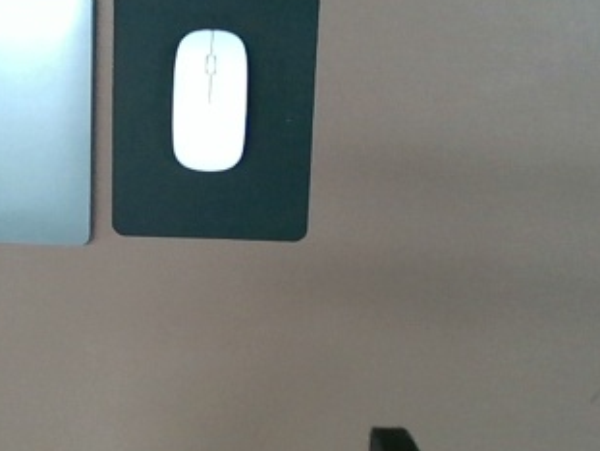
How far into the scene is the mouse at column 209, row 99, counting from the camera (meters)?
0.588 m.

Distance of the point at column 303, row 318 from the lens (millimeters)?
656 mm.

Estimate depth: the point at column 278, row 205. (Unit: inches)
24.8 in.

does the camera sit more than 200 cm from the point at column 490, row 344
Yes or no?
No.

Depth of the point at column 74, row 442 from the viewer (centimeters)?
66.0 cm.

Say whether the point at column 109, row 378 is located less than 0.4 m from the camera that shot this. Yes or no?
No.

